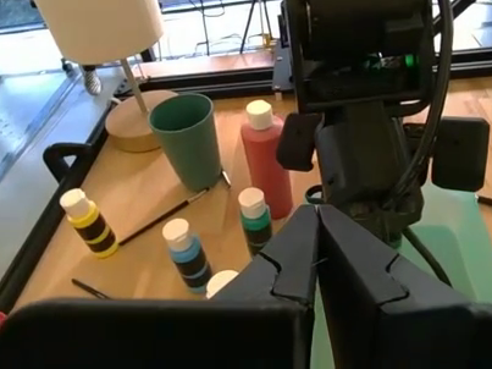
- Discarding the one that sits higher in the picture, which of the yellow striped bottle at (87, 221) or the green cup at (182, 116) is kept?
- the yellow striped bottle
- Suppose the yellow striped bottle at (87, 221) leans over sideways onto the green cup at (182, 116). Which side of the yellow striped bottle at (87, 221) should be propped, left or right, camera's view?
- right
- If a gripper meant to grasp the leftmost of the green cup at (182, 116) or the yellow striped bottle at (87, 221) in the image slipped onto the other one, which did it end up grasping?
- the green cup
